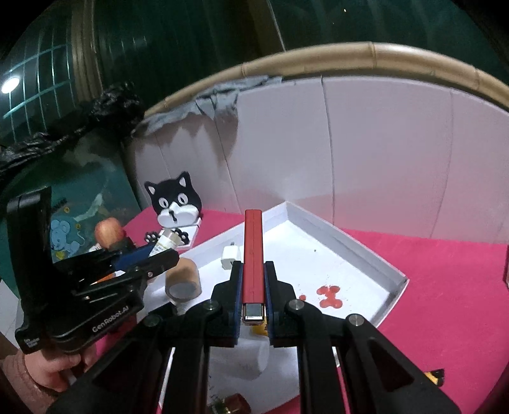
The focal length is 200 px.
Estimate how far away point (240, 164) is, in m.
0.353
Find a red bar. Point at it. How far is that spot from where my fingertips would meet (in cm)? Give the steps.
Where the fingertips would meet: pixel (254, 268), depth ≈ 12.9 cm
Red bar: pixel (253, 255), depth ≈ 11.2 cm
Forward = object depth − fingertip depth = 11.2 − 12.9 = -1.7 cm
Right of the fingertips ≈ -0.1 cm
Down from the fingertips ≈ -1.3 cm
Distance = √(forward² + right² + down²) = √((-1.7)² + (-0.1)² + (-1.3)²) = 2.1 cm
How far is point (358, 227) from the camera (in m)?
0.305
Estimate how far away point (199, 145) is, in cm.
36.8
